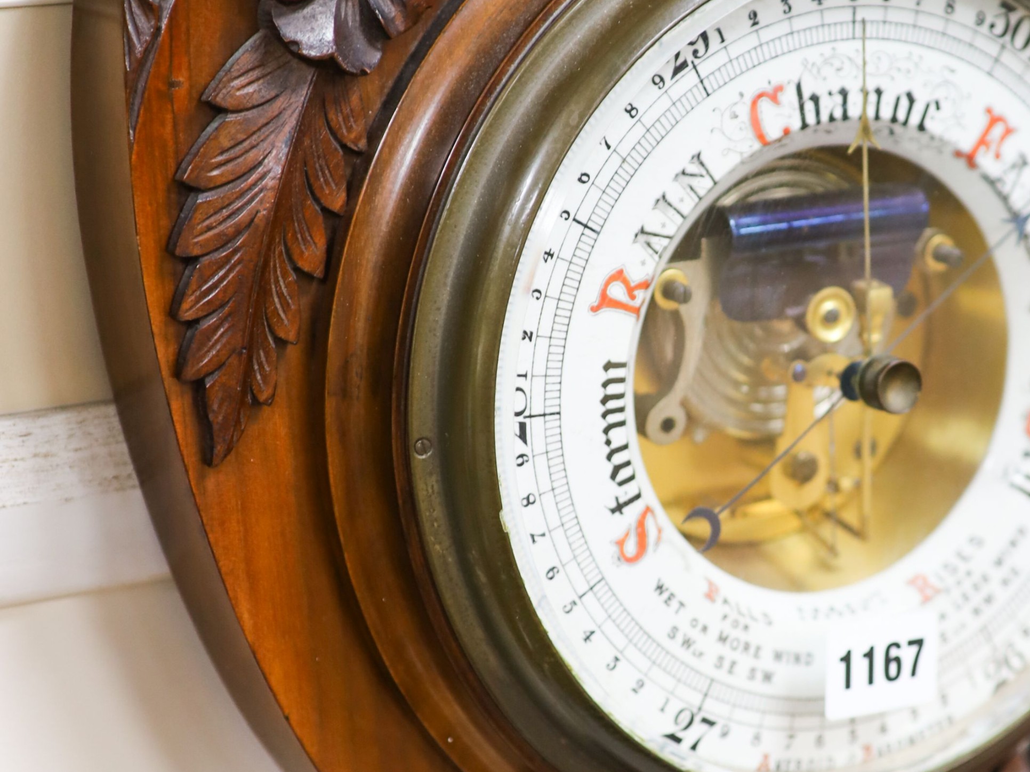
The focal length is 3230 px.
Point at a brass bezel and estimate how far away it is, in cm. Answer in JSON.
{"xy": [498, 238], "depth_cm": 67.1}
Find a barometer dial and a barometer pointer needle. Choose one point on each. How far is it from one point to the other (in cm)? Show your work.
Barometer dial: at (817, 367), depth ≈ 73.6 cm
Barometer pointer needle: at (867, 323), depth ≈ 74.2 cm
Offset in the image plane ≈ 1.6 cm
Depth offset = 74.2 - 73.6 = 0.6 cm
Straight-line distance = √(offset in the image plane² + depth offset²) = √(1.6² + 0.6²) = 1.7 cm
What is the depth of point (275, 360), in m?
0.676
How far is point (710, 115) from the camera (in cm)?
69.6
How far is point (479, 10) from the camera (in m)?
0.682
